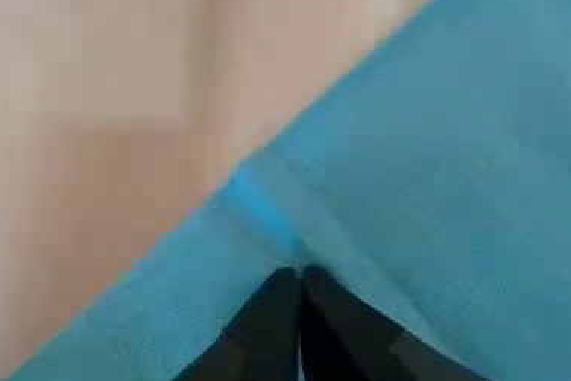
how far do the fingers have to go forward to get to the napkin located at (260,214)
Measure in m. about 0.009 metres
